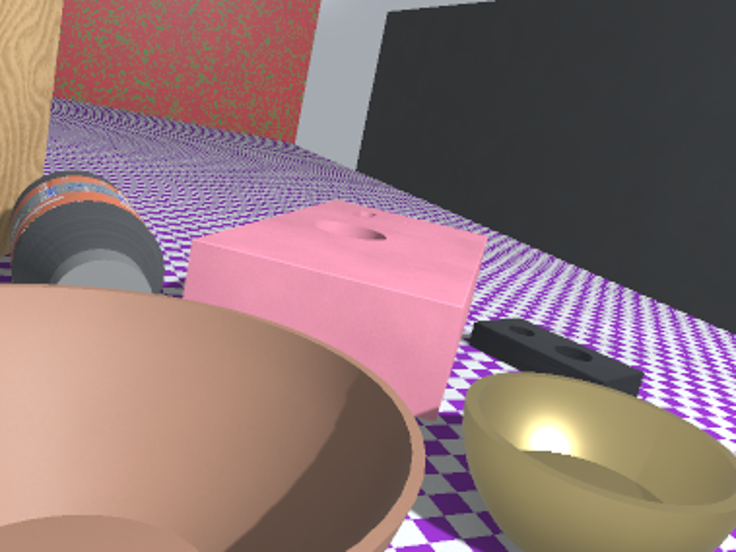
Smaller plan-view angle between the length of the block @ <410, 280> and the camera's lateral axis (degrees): 77
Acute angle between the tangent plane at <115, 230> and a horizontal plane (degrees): 31
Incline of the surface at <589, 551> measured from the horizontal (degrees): 63
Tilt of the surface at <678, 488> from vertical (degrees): 28
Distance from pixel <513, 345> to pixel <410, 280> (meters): 0.089
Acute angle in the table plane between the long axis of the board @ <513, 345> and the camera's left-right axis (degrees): 50
